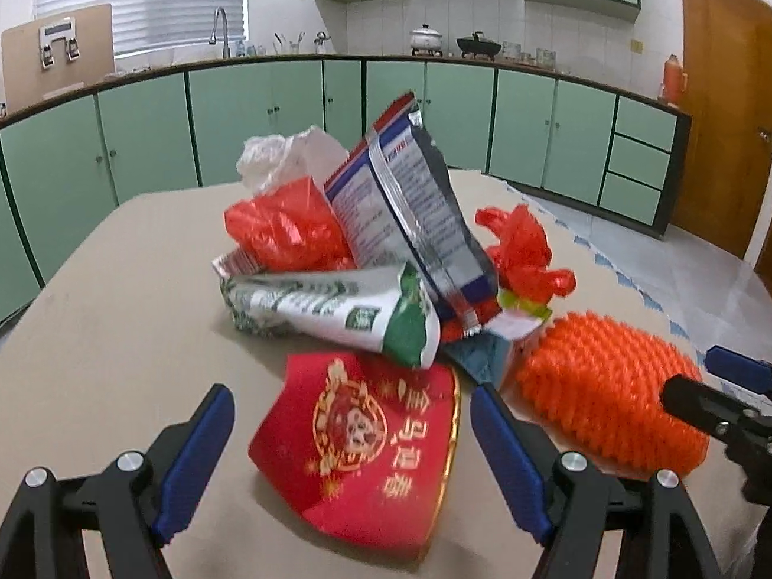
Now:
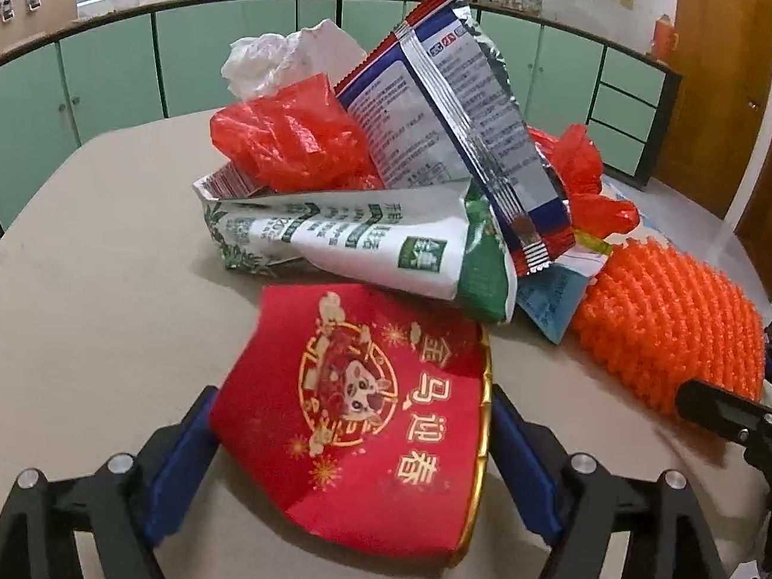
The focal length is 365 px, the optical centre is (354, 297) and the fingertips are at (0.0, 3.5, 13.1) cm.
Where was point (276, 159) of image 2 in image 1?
[269, 248]
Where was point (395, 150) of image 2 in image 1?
[363, 239]
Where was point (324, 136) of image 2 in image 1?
[305, 229]
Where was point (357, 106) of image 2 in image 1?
[337, 201]
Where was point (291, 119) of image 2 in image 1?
[282, 216]
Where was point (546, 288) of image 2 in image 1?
[485, 349]
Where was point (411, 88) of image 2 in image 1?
[373, 189]
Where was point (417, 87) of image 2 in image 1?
[377, 188]
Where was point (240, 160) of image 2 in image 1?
[246, 247]
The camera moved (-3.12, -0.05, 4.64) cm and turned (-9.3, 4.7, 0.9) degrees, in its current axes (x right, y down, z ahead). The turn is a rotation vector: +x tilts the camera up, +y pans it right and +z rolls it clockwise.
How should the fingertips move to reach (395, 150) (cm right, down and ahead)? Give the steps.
Same point in image 1: (363, 239)
Lens distortion: small
With the camera's turn undone = (363, 239) rotated by (9.3, -4.7, -0.9) degrees = (331, 176)
Shift in x = 331 - 395 = -64 px
Pixels from centre = 331 - 354 = -23 px
Depth = (focal length · move right - pixels from centre · move ahead) / shift = (365 · (-3.12) - (-23) · 4.64) / (-64) = (-1138.8 - (-106.72)) / (-64) = -1032.08 / (-64) = 16.1 cm
Right of the camera ≈ 1.9 cm
Down from the camera ≈ -6.9 cm
Offset = (right, down, depth) - fingertips = (1.9, -6.9, 16.1) - (0.0, 3.5, 13.1) = (1.9, -10.4, 3.0) cm
Would closing now pinch that exact spot? no
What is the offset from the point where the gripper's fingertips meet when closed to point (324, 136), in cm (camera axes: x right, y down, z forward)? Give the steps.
Same point in image 1: (305, 229)
Lens distortion: small
With the camera's turn undone = (305, 229) rotated by (9.3, -4.7, -0.9) degrees = (269, 165)
Shift in x = 269 - 324 = -55 px
Pixels from centre = 269 - 354 = -85 px
Depth = (focal length · move right - pixels from centre · move ahead) / shift = (365 · (-3.12) - (-85) · 4.64) / (-55) = (-1138.8 - (-394.4)) / (-55) = -744.4 / (-55) = 13.5 cm
Right of the camera ≈ -1.2 cm
Down from the camera ≈ -6.5 cm
Offset = (right, down, depth) - fingertips = (-1.2, -6.5, 13.5) - (0.0, 3.5, 13.1) = (-1.2, -10.0, 0.4) cm
Would closing now pinch that exact spot? no
